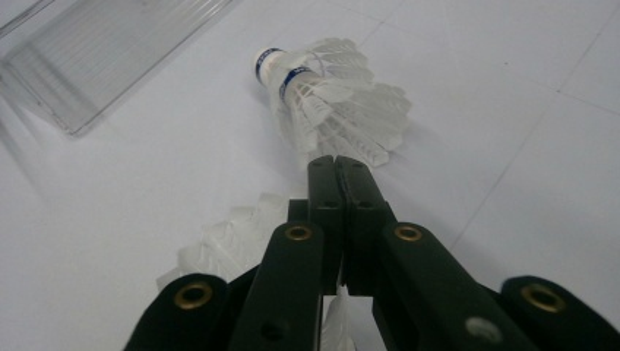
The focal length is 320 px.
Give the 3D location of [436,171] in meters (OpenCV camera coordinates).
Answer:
(0.069, -0.002, 0.173)

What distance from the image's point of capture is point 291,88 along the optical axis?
16.3cm

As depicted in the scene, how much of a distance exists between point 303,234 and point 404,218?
0.104 m

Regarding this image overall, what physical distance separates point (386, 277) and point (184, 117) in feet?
0.637

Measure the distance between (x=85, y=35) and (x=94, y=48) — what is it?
25 mm

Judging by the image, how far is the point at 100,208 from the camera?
0.665ft

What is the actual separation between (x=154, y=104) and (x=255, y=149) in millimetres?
95

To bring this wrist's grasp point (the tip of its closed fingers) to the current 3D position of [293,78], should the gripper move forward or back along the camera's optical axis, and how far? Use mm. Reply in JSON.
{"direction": "forward", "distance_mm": 53}

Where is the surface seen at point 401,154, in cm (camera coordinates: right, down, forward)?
(5.2, -1.2, 18.1)

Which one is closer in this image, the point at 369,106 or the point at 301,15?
the point at 369,106

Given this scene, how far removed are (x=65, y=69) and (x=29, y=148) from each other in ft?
0.255

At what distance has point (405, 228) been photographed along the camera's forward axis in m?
0.075

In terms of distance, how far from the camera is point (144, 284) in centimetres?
17.4

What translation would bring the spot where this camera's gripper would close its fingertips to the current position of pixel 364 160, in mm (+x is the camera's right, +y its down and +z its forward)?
(23, -15, 70)

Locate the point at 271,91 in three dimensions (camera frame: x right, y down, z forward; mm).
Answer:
(-22, -48, 182)

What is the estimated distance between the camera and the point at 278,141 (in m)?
0.200

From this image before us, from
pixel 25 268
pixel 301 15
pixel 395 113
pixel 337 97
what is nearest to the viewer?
pixel 337 97

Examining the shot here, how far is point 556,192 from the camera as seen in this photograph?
0.157 metres

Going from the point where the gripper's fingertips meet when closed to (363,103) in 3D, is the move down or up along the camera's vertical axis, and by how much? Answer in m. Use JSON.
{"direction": "up", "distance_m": 0.047}

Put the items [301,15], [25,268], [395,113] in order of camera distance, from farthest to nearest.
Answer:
[301,15]
[25,268]
[395,113]

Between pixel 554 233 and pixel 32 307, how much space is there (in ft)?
0.919

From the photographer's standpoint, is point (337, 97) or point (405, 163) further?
point (405, 163)

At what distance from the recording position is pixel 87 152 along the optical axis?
226mm

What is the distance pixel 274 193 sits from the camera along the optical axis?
7.26 inches

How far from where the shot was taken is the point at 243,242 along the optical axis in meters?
0.173

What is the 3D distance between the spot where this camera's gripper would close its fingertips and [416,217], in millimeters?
71

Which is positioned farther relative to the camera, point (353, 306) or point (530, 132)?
point (530, 132)
